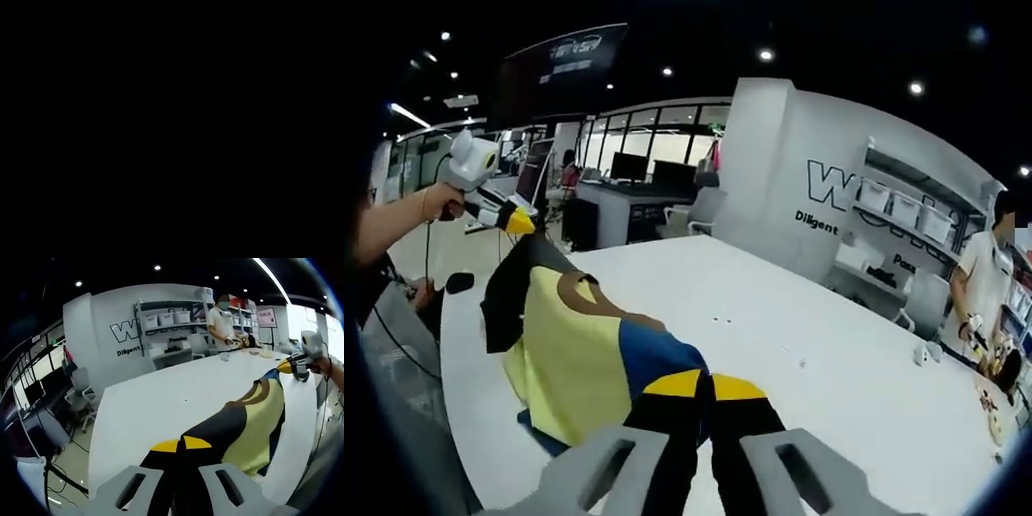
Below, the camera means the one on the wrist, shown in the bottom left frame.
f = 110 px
In this image, point x=254, y=326 is behind point x=159, y=365 by roughly 1.7 ft.
The Euclidean distance from point x=170, y=359 to point x=255, y=332 measures 12.5 ft.
As far as I can tell, point x=170, y=359 is 8.7 ft from the camera.
